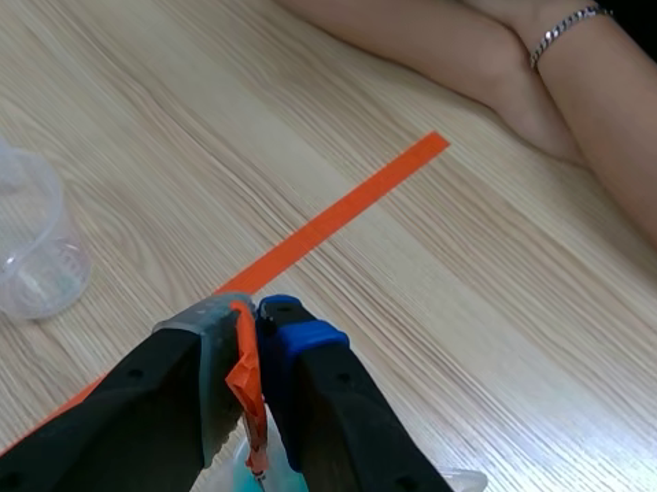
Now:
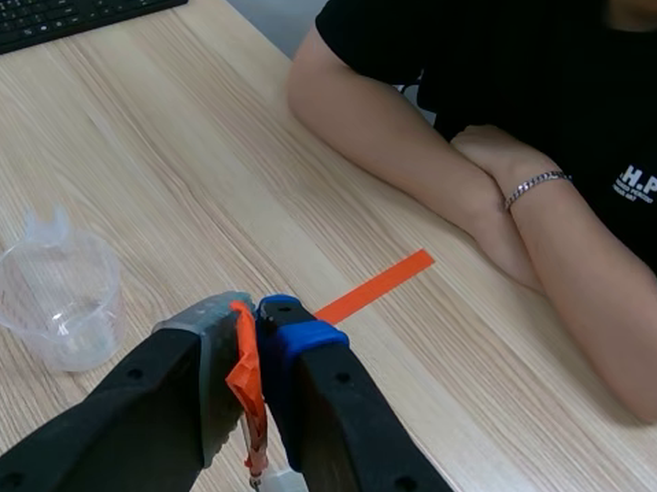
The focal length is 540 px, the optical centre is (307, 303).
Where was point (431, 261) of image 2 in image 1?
[445, 144]
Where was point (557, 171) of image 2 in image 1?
[594, 7]
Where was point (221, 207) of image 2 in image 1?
[191, 112]
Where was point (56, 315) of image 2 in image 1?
[12, 257]
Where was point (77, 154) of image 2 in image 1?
[20, 72]
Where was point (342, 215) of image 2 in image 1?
[334, 104]
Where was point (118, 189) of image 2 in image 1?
[71, 107]
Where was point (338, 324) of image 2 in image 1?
[340, 230]
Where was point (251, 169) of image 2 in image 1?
[222, 63]
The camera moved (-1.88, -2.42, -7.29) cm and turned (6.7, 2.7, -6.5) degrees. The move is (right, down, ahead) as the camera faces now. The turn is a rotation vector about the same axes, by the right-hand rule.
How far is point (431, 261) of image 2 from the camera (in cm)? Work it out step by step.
Match in image 1: (445, 144)
Lens distortion: small
With the camera's turn undone = (445, 144) rotated by (-6.7, -2.7, 6.5) degrees = (428, 226)
Parallax in y = 226 - 261 = -35 px
Pixels from centre = 226 - 303 = -77 px
Depth = (focal length · move down - pixels from centre · move ahead) / parallax = (540 · (-2.42) - (-77) · (-7.29)) / (-35) = (-1306.8 - 561.33) / (-35) = -1868.13 / (-35) = 53.4 cm
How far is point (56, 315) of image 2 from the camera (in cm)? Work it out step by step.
Match in image 1: (12, 257)
Lens distortion: small
With the camera's turn undone = (12, 257) rotated by (-6.7, -2.7, 6.5) degrees = (-16, 285)
Parallax in x = -16 - 56 = -72 px
Pixels from centre = -16 - 307 = -323 px
Depth = (focal length · move right - pixels from centre · move ahead) / parallax = (540 · (-1.88) - (-323) · (-7.29)) / (-72) = (-1015.2 - 2354.67) / (-72) = -3369.87 / (-72) = 46.8 cm
